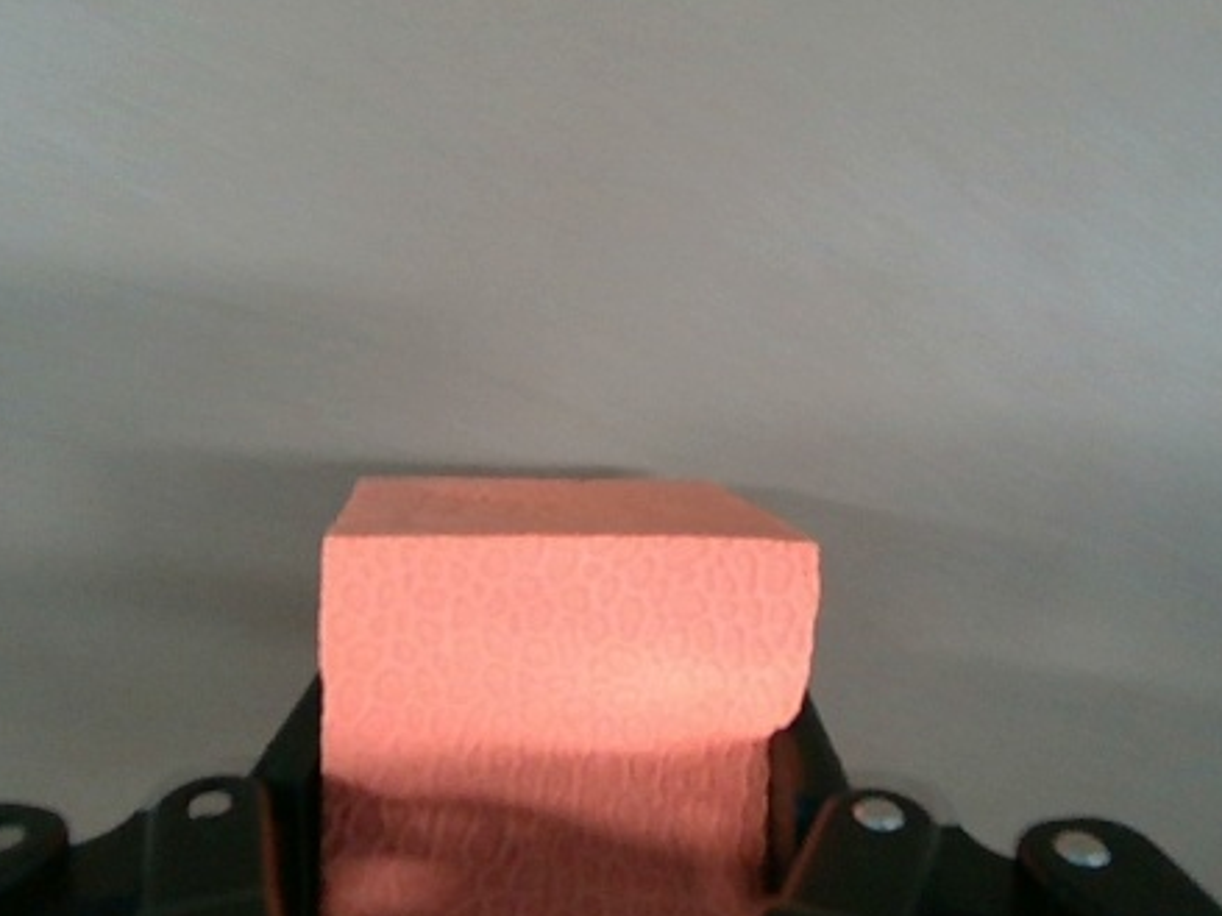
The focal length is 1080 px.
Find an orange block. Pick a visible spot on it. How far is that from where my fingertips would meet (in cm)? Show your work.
Where the fingertips would meet: pixel (564, 751), depth ~ 16.4 cm
Orange block: pixel (563, 664), depth ~ 12.8 cm
Forward = object depth - fingertip depth = 12.8 - 16.4 = -3.6 cm
Right of the fingertips ~ 0.2 cm
Down from the fingertips ~ -2.4 cm
Total distance = sqrt(forward**2 + right**2 + down**2) = sqrt((-3.6)**2 + 0.2**2 + (-2.4)**2) = 4.3 cm
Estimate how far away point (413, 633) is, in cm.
12.6
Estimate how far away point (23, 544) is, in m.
0.20
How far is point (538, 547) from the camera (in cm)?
12.8
